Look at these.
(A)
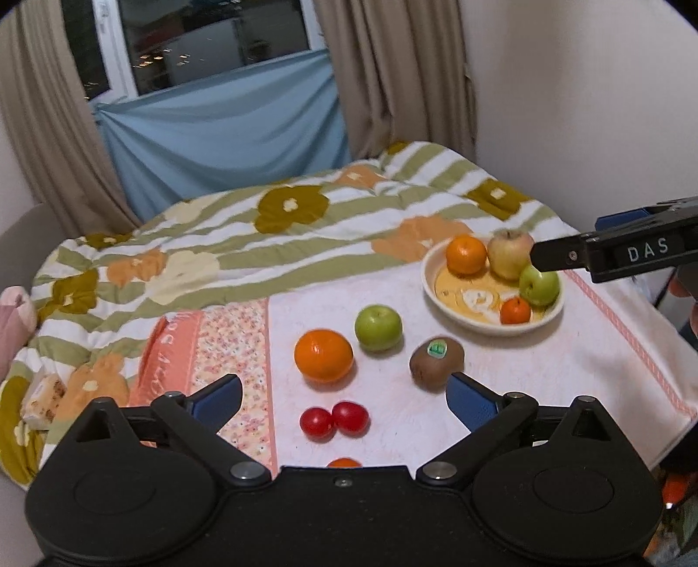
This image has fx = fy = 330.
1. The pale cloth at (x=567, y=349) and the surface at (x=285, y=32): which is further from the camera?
surface at (x=285, y=32)
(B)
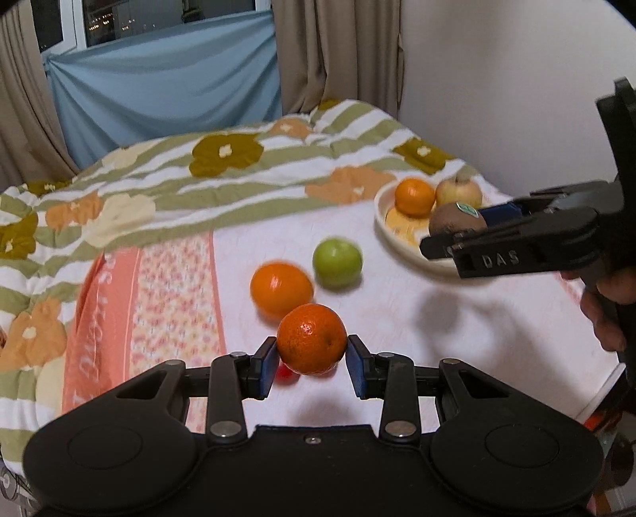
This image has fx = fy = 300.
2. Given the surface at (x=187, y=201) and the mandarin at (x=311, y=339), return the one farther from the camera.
surface at (x=187, y=201)
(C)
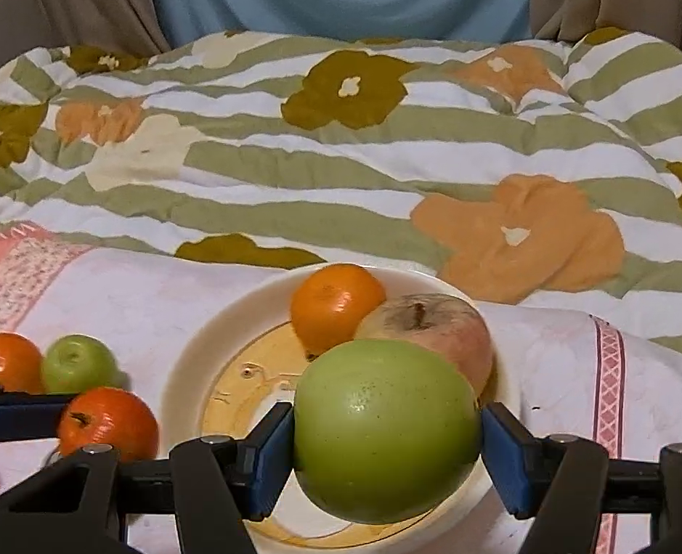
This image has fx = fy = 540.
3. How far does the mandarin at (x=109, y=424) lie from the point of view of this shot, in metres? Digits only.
0.169
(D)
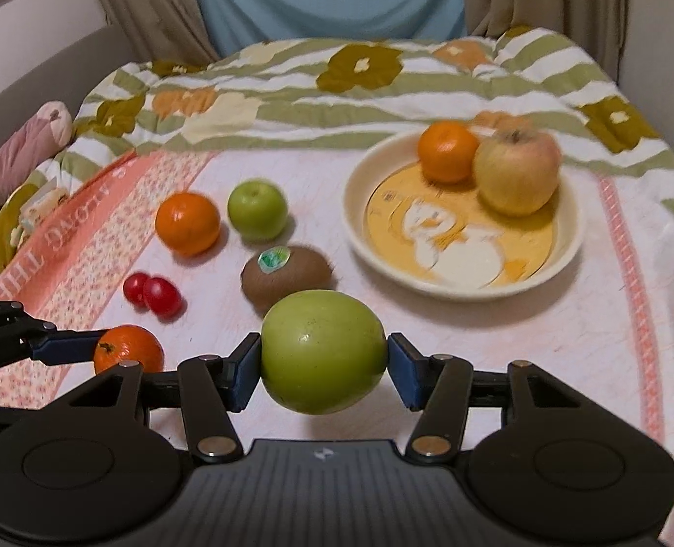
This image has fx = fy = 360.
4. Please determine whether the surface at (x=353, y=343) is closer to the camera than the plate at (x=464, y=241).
yes
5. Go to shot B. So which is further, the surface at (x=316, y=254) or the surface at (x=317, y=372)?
surface at (x=316, y=254)
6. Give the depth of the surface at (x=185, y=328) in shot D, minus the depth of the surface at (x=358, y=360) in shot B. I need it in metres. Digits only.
0.153
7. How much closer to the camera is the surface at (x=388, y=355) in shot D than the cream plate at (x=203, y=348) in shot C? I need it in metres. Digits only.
0.193
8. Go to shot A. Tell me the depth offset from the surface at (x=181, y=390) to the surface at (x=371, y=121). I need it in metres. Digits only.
0.853
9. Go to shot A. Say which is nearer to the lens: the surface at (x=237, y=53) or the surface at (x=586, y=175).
surface at (x=586, y=175)
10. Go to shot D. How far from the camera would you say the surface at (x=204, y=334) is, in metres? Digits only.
0.265
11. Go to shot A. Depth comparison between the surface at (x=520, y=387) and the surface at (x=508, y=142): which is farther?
surface at (x=508, y=142)
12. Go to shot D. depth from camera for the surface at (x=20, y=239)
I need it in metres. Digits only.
0.713
